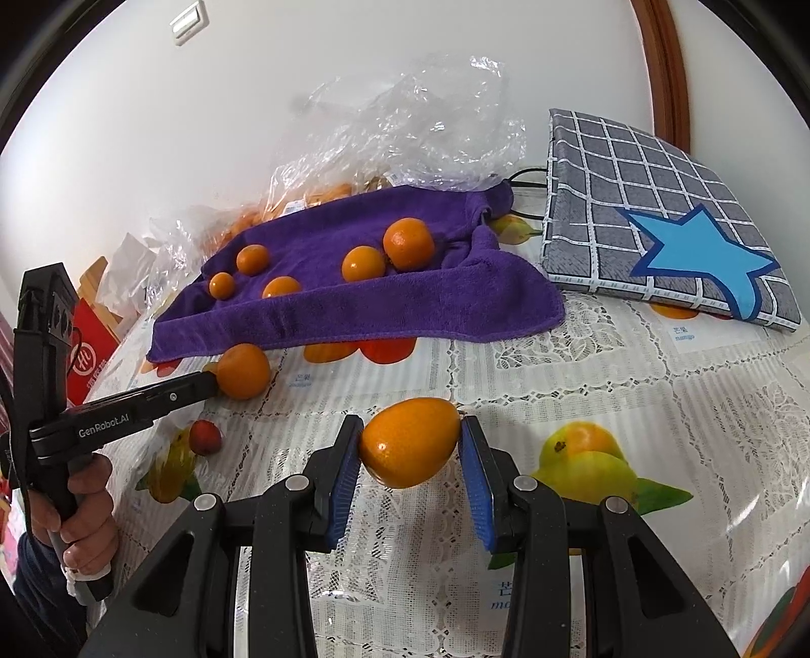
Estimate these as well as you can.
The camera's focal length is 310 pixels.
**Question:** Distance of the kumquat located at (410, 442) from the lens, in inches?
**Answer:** Close to 4.0in.

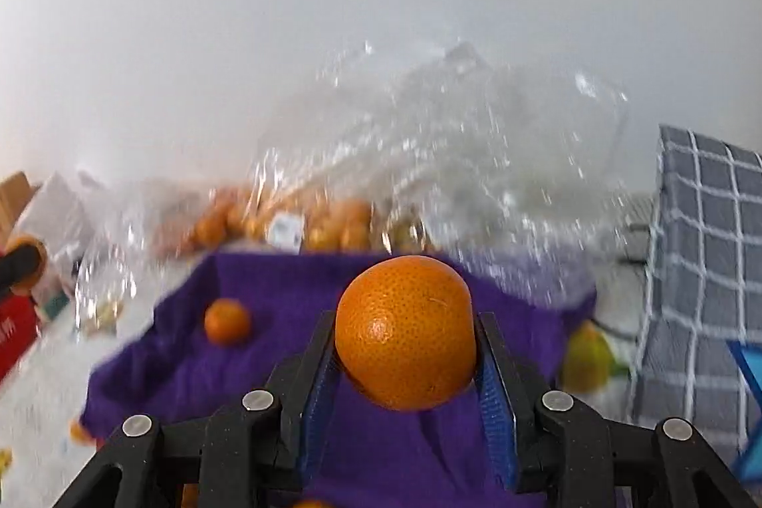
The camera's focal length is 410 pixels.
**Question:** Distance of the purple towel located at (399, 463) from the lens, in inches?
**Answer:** Close to 8.3in.

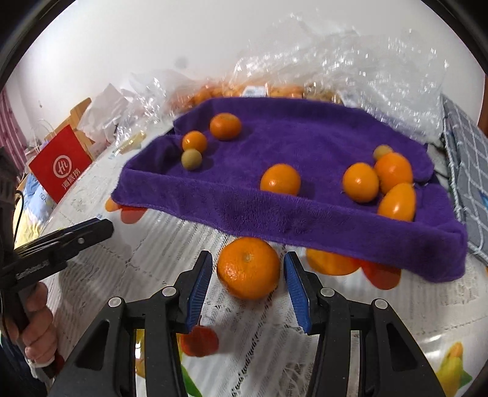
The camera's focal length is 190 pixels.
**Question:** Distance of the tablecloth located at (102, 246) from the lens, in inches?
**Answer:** Close to 6.1in.

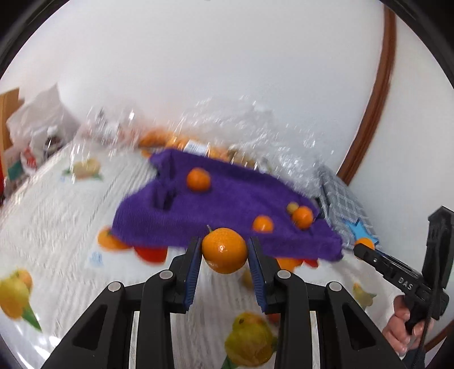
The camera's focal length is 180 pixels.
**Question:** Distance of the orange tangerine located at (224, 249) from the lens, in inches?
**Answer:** Close to 4.3in.

